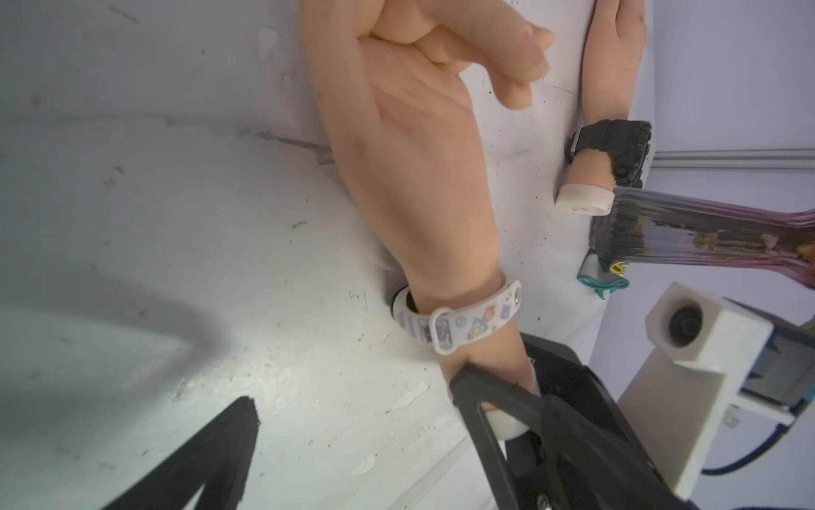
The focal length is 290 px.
If the box drawn around the white patterned watch at (451,328) is expanded until it covers the black watch at (621,139) too, which vertical edge of the box stays where it was, the right or left one?
(1) left (2) right
(1)
If the black watch at (621,139) tows the white patterned watch at (451,328) behind it, which way is the pair heading in the image, left or right?
(1) left (2) right
(2)
If pixels are streamed from the bottom row upward, does the white patterned watch at (451,328) arrive after the black watch at (621,139)?
(1) yes (2) no
(2)
Ranking the objects by how close they appear to the image's bottom edge, closest first, does the black watch at (621,139) rank above the white patterned watch at (451,328)?
(1) no (2) yes
(1)
